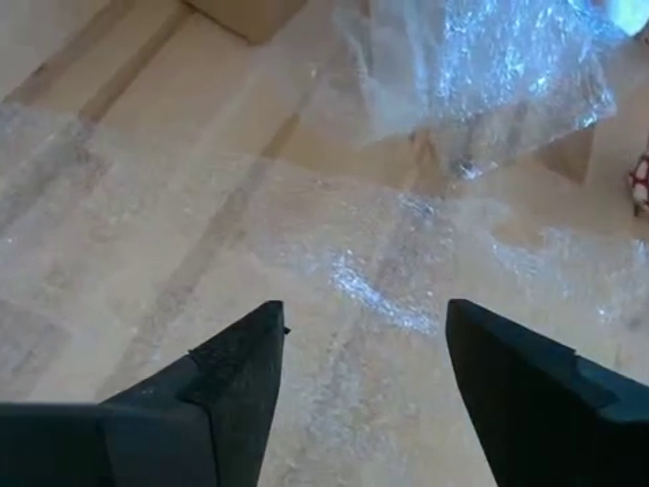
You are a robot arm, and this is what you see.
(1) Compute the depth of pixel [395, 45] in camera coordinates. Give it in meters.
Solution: 0.378 meters
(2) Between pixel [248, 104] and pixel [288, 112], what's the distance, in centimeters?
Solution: 3.0 centimeters
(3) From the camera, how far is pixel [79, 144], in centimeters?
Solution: 27.6 centimeters
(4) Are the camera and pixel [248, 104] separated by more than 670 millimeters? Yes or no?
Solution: no
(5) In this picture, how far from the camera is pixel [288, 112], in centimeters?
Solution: 32.4 centimeters
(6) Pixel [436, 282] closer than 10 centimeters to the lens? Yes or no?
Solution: no
